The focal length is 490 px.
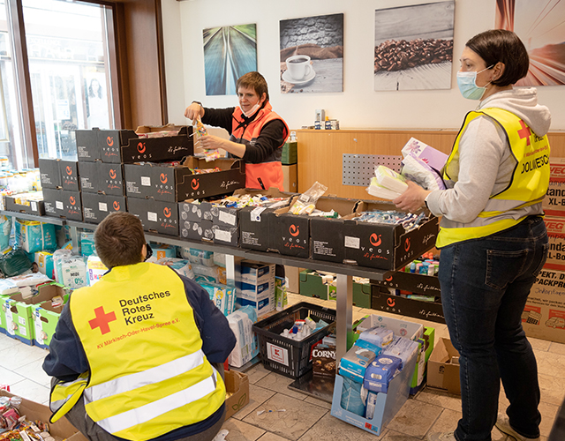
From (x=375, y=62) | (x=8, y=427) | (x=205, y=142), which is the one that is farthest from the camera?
(x=375, y=62)

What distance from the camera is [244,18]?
5672 millimetres

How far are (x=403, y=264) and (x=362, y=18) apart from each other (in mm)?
3303

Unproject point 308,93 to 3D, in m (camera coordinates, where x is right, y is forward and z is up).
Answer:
(0.28, 5.36, 1.37)

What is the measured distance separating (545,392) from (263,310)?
171cm

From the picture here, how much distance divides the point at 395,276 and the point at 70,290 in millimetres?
2462

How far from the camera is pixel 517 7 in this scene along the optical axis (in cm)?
407

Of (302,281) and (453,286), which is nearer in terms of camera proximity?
(453,286)

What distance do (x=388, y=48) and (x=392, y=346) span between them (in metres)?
3.14

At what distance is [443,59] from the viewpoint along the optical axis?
446 cm

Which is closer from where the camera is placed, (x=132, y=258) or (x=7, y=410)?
(x=132, y=258)

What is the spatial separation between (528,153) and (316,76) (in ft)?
12.2

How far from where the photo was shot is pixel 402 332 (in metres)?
2.92

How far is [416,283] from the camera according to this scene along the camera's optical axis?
3.78 meters

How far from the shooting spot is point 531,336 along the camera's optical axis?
354cm

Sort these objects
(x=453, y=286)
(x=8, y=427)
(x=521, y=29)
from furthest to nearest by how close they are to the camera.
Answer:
1. (x=521, y=29)
2. (x=8, y=427)
3. (x=453, y=286)

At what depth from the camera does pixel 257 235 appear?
2707mm

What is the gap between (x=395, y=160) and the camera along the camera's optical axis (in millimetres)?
4387

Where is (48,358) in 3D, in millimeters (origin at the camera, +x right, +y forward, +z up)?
(-812, 1719, -480)

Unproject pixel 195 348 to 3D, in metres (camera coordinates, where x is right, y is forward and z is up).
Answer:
(-0.30, 1.73, -0.45)

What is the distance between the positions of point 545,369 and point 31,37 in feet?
18.1

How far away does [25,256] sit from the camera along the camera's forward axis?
4.17m
